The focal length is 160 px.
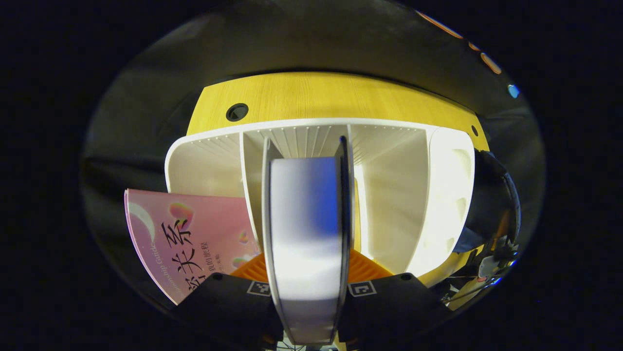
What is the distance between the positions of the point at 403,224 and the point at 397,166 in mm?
86

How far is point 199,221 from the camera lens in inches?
4.05

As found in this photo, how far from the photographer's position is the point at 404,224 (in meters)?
0.168

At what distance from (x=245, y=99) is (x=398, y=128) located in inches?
12.55

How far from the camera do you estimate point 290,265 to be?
0.218ft

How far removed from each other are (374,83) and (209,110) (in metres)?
0.421

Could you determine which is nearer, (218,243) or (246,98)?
(218,243)

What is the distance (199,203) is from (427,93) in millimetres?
630

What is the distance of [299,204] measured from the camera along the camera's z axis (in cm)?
7.1

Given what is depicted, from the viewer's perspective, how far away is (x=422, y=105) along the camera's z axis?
12.94 inches

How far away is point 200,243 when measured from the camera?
98 mm

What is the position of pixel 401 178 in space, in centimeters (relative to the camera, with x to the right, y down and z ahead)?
(11.3, -0.2, 17.4)

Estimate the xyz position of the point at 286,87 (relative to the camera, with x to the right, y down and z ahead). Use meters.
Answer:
(-0.058, -0.235, 0.292)

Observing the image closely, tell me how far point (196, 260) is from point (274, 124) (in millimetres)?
143

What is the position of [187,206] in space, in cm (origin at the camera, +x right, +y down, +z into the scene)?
(-9.9, 2.4, 9.3)

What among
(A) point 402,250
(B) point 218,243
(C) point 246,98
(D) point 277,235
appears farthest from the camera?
(C) point 246,98

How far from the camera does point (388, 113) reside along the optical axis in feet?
1.028

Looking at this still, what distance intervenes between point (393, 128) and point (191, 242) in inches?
8.16

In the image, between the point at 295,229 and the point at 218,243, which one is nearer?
the point at 295,229

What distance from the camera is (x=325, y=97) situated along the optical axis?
30.0 cm

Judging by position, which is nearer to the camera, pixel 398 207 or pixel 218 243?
pixel 218 243

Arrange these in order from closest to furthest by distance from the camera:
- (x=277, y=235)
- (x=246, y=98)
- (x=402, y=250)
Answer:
1. (x=277, y=235)
2. (x=402, y=250)
3. (x=246, y=98)

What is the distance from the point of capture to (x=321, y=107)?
0.299m
